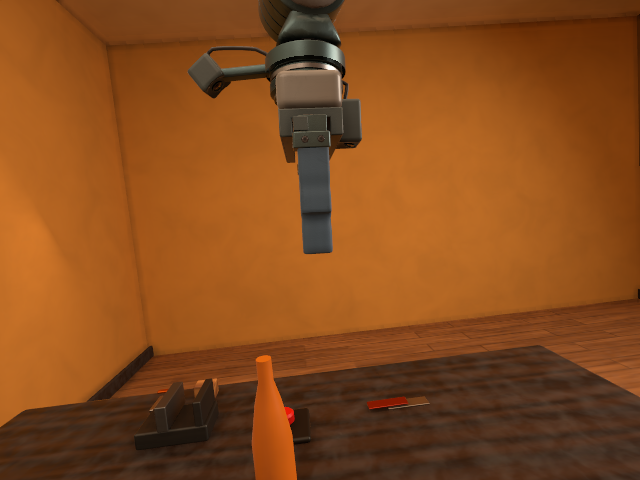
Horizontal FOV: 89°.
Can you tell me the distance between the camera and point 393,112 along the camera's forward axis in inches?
115.24

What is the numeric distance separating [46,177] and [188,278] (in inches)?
50.86

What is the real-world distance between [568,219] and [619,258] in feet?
2.218

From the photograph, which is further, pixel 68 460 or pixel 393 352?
pixel 393 352

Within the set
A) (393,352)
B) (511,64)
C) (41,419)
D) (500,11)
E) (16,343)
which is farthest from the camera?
(511,64)

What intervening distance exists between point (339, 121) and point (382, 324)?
3014 millimetres

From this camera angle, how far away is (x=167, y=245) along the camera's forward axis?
2.862 m

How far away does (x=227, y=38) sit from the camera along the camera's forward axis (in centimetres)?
277.4

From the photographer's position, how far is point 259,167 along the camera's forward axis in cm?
287.4

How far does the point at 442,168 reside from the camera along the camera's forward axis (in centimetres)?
299.6

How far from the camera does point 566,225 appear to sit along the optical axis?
10.250 feet

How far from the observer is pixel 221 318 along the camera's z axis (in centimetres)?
294.1

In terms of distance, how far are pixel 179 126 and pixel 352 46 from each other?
1.673 meters

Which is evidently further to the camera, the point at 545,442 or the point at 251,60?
the point at 251,60

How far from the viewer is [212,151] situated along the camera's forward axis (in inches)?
111.60

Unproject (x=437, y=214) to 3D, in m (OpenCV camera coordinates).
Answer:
(1.098, -0.238, 3.023)

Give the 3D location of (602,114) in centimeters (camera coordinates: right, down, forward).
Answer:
(268.5, -119.3, 307.4)

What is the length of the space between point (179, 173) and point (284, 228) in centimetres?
103.0

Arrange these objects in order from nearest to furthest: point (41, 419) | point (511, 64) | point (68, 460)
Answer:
1. point (68, 460)
2. point (41, 419)
3. point (511, 64)

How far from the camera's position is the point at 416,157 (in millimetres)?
2971

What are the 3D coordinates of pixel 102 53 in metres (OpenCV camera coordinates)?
(-1.781, -1.527, 2.648)

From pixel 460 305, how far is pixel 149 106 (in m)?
3.337

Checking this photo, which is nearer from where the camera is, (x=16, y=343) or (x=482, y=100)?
(x=16, y=343)
